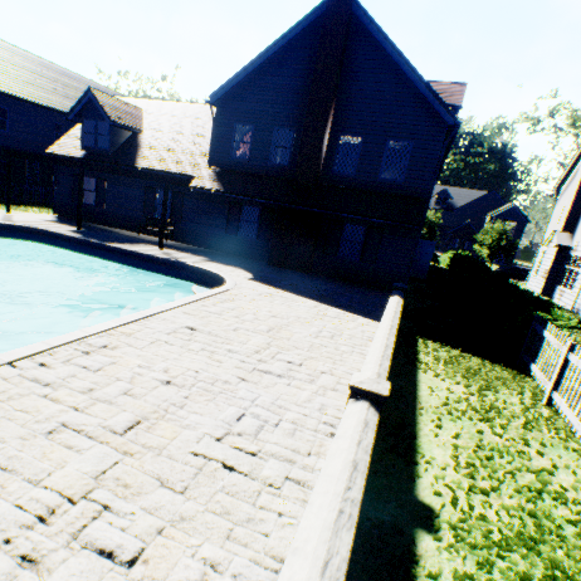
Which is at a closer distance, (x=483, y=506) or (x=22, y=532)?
(x=22, y=532)

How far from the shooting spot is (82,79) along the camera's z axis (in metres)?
37.7

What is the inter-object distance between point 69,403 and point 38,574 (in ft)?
8.06

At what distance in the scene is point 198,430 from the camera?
189 inches

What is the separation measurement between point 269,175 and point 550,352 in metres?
13.7

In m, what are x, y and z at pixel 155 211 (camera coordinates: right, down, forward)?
(-7.33, -4.19, 21.25)

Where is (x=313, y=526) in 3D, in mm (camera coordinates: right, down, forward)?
(149, 1598, 2651)

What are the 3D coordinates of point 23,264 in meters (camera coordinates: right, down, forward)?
(-12.45, -1.20, 17.55)

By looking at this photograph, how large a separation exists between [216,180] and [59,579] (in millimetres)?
18198

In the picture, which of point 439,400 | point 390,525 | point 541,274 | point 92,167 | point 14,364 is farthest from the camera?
point 541,274

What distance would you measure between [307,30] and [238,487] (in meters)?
19.0

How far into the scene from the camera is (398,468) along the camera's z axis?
5.09 metres

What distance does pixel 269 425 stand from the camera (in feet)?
17.4

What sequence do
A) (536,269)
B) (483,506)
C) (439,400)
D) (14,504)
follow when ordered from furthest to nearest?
(536,269) > (439,400) > (483,506) > (14,504)

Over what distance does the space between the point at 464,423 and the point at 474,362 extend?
3.93 meters

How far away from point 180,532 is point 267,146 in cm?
1803

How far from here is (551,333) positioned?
31.0 feet

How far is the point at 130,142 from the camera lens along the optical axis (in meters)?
22.5

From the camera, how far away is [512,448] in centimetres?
630

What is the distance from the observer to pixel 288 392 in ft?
20.9

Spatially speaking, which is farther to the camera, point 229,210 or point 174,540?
point 229,210

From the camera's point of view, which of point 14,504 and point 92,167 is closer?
point 14,504

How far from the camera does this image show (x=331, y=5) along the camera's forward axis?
17.0 meters
